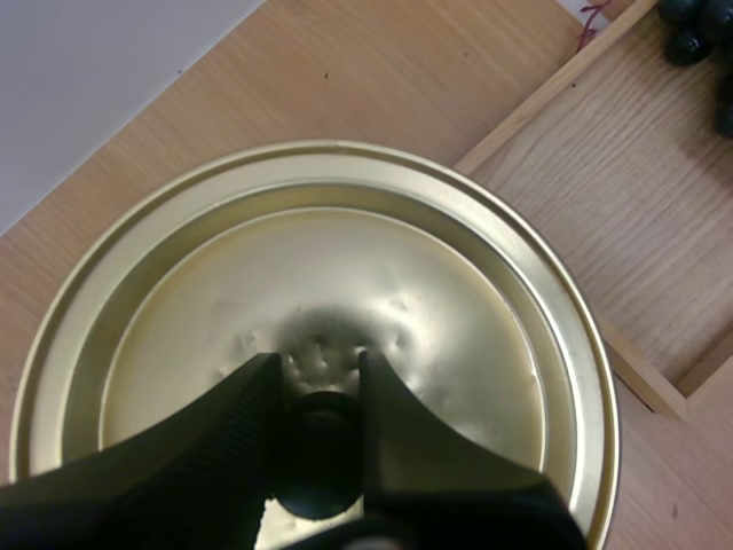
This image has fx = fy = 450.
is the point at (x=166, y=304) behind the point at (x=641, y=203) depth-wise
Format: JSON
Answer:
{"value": false}
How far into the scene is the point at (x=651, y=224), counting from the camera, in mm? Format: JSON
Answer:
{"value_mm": 225}
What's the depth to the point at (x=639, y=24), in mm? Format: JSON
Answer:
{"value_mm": 234}
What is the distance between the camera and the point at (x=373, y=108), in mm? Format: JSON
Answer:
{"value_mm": 244}
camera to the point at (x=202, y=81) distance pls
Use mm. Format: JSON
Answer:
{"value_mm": 248}
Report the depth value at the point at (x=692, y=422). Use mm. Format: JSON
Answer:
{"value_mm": 223}
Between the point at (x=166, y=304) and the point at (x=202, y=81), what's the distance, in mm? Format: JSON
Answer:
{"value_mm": 163}
